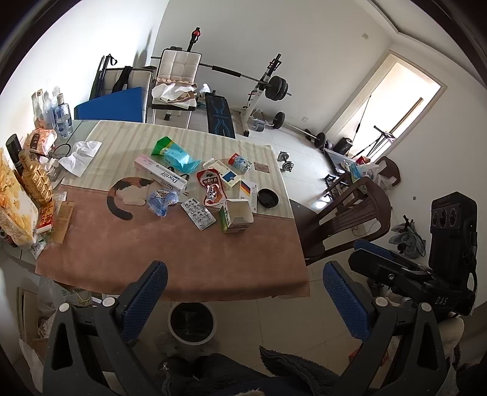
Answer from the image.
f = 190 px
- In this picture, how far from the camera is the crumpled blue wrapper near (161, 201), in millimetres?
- 539 millimetres
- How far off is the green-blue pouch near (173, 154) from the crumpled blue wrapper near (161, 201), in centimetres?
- 20.3 centimetres
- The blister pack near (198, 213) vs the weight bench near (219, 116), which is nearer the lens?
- the blister pack
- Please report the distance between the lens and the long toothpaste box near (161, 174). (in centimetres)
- 58.5 centimetres
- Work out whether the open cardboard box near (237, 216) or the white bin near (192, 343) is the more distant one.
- the white bin
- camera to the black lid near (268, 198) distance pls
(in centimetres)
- 75.3 centimetres
